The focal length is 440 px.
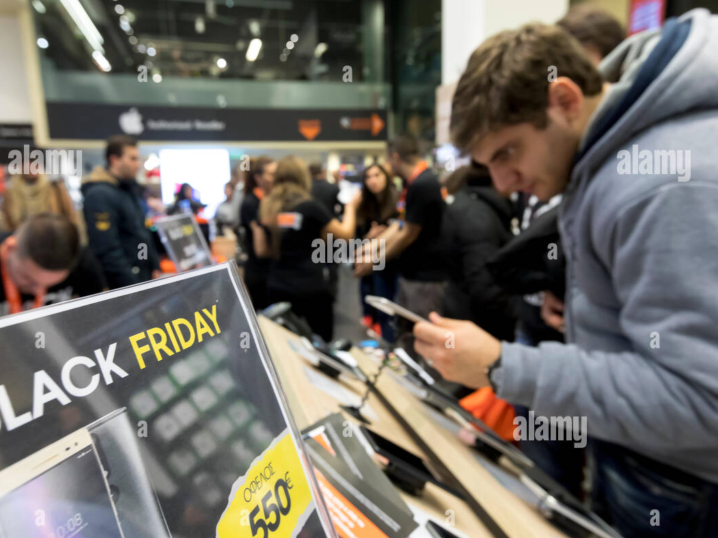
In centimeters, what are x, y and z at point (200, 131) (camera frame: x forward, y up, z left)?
(690, 215, 249)

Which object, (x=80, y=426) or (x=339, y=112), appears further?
(x=339, y=112)

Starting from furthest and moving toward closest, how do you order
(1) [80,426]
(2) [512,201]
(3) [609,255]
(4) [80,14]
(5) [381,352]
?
(4) [80,14] → (2) [512,201] → (5) [381,352] → (3) [609,255] → (1) [80,426]

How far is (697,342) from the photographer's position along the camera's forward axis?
658mm

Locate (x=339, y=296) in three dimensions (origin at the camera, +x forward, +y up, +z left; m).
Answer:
(6.01, -0.39, 0.27)

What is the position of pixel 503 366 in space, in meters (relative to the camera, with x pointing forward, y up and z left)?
(0.82, -0.18, -0.27)

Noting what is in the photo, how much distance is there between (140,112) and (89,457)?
751 centimetres

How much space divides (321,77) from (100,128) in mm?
3547

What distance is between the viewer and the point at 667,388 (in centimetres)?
69

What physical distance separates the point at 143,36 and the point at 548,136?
7.64 m

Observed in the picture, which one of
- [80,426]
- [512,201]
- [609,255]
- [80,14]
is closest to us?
[80,426]

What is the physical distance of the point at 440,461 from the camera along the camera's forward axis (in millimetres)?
922

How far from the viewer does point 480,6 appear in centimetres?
335

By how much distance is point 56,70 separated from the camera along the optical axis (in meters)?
6.34

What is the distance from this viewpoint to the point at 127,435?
0.31 m

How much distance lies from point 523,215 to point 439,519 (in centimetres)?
176

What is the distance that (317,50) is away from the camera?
752cm

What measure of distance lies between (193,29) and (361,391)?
7308 mm

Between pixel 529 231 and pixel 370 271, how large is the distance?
6.73 ft

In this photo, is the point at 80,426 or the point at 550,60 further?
the point at 550,60

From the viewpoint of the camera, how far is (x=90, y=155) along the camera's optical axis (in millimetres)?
7021

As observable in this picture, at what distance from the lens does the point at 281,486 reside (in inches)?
16.2

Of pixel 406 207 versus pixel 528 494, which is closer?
pixel 528 494
